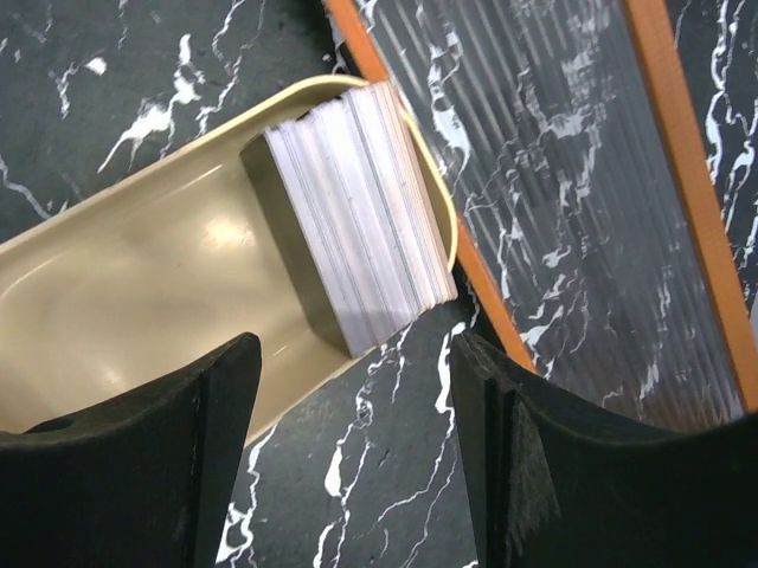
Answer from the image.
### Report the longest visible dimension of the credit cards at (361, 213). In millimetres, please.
Roughly 83 mm.

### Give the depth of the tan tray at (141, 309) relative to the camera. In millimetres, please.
Roughly 189 mm.

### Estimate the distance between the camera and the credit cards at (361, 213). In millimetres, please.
Roughly 165 mm.

